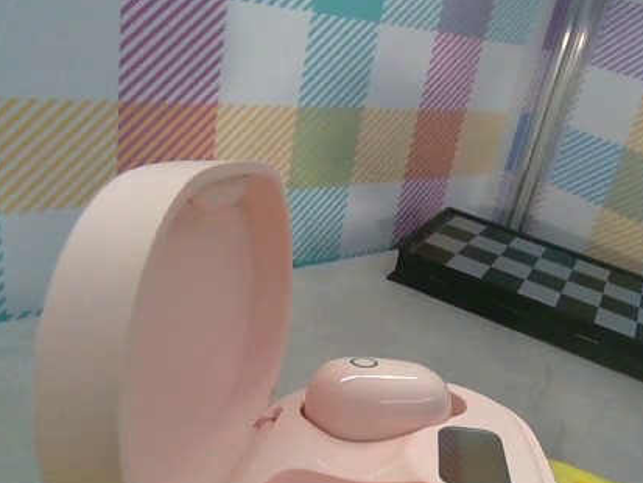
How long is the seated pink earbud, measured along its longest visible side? Approximately 2.1 cm
